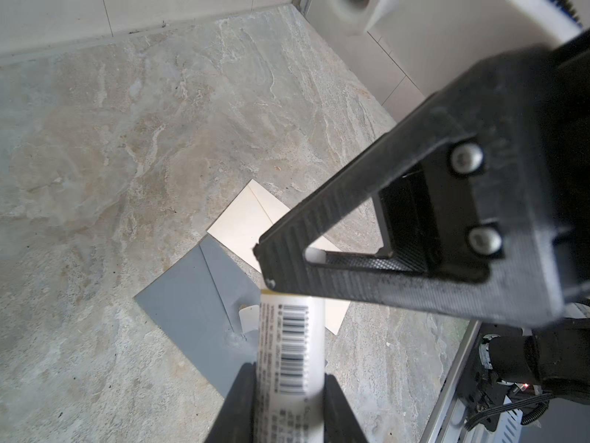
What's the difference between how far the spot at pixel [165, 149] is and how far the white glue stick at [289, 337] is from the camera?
26.9 cm

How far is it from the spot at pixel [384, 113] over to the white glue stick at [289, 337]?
60.9 cm

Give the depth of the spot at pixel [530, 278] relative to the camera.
7.0 cm

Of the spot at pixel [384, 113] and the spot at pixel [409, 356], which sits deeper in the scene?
the spot at pixel [384, 113]

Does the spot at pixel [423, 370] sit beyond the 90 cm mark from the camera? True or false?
false

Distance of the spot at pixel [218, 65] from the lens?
45.2 cm

